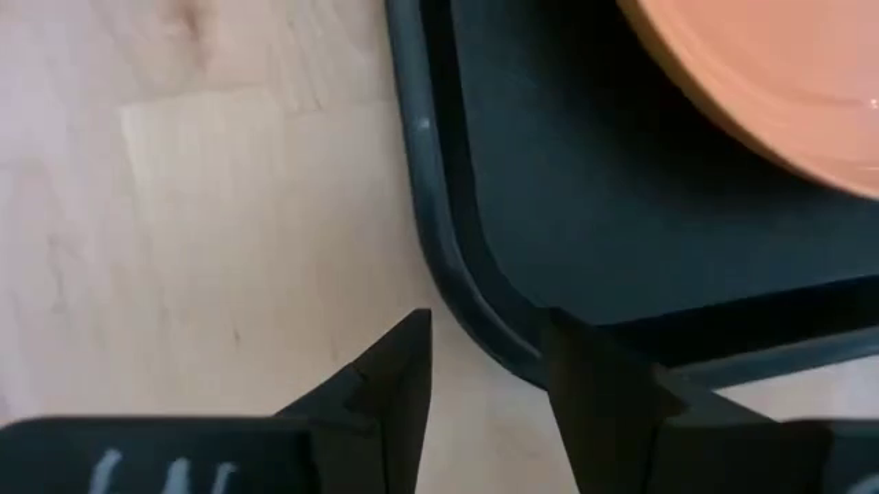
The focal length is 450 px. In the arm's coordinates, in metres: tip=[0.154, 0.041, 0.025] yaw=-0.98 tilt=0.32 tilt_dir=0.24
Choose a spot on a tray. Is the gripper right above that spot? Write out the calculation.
Tray: pixel (602, 212)
Spot straight below the gripper: (468, 305)
Error right in the image ≈ 0.048 m
Error up in the image ≈ 0.029 m
Image right, in the arm's axes = (cos(yaw), sin(yaw)) = (cos(-0.98), sin(-0.98)) = (0.557, -0.830)
Image up, in the arm's axes = (-sin(yaw), cos(yaw)) = (0.830, 0.557)
Move = error right * image right + error up * image up = 0.048 * (0.557, -0.830) + 0.029 * (0.830, 0.557) = (0.051, -0.024) m
Goal = tip + move = (0.154, 0.041) + (0.051, -0.024) = (0.205, 0.017) m
Length of the move = sqrt(0.051^2 + (-0.024)^2) = 0.056 m
Lined up (within 0.02 m)? 0.056 >= 0.02, so no
